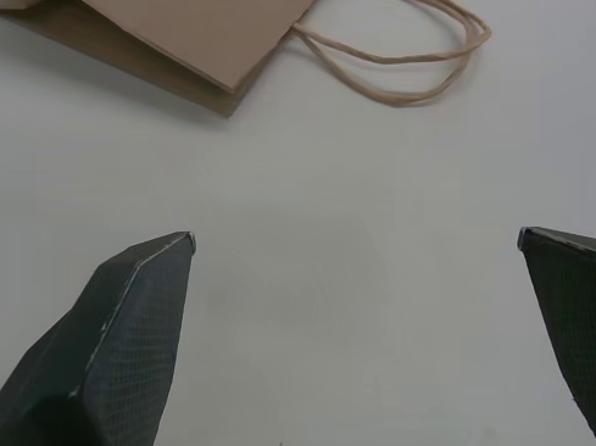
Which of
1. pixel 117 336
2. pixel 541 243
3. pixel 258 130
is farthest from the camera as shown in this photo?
pixel 258 130

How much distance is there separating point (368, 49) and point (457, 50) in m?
0.043

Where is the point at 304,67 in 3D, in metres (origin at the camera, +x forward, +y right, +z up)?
(0.229, 0.003, 0.075)

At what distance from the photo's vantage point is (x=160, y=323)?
3.14 inches

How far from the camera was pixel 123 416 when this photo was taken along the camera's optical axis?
64mm

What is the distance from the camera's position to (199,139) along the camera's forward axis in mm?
200

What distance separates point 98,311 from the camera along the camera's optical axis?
6.5 cm

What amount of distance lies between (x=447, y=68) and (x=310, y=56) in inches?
2.66

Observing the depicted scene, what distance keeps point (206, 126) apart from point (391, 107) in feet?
0.276

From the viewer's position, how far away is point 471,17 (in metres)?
0.247

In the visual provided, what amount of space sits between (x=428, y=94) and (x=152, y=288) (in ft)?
0.585

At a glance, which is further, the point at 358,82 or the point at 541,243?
the point at 358,82

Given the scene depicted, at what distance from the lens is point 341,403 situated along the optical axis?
0.478 ft

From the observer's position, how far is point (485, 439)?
0.135 m

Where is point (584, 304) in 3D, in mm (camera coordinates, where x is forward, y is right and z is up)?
(78, 47, -13)

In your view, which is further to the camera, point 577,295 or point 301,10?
point 301,10

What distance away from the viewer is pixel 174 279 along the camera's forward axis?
0.089 metres

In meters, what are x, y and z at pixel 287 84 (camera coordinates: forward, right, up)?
(0.223, -0.005, 0.065)

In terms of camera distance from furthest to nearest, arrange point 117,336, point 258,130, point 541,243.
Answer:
point 258,130 > point 541,243 > point 117,336

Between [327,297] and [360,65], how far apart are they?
4.96 inches

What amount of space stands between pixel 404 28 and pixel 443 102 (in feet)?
0.173

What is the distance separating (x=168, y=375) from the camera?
8.4 cm
